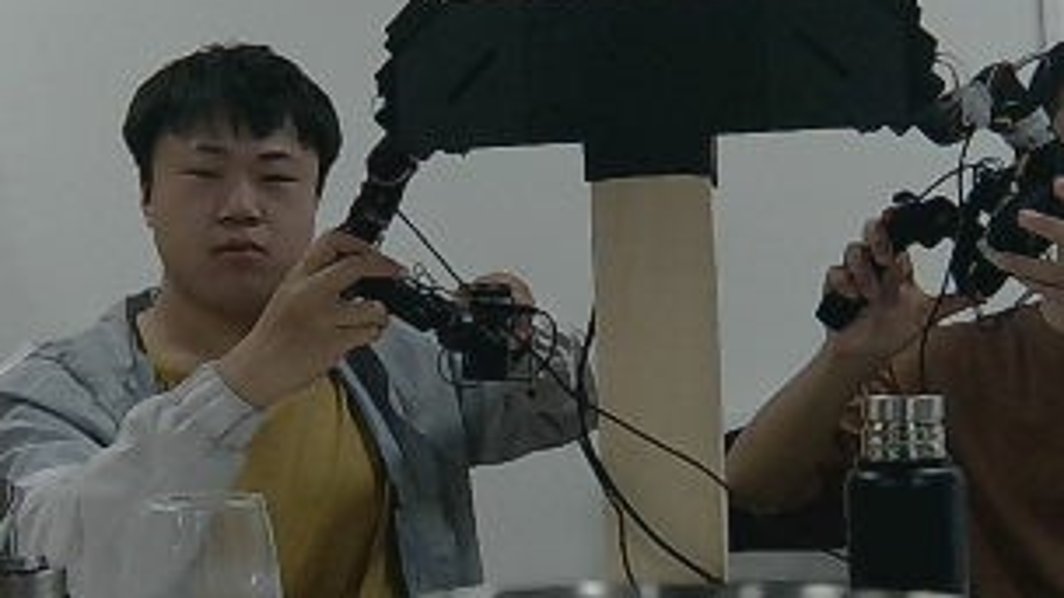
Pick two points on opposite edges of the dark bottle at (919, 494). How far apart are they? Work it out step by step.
Actual size ≈ 6.6 cm
Edges: (848, 494), (964, 494)
Size in pixels = 964 − 848 = 116 px
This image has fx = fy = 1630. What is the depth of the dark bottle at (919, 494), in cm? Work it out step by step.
Depth = focal length × actual size ÷ size in pixels = 1630 × 6.6 ÷ 116 = 92.7 cm
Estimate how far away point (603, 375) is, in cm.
126.3
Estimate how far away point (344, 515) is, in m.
1.581
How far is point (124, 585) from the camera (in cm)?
76.7
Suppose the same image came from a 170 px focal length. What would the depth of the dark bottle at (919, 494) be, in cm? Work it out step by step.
Depth = focal length × actual size ÷ size in pixels = 170 × 6.6 ÷ 116 = 9.7 cm
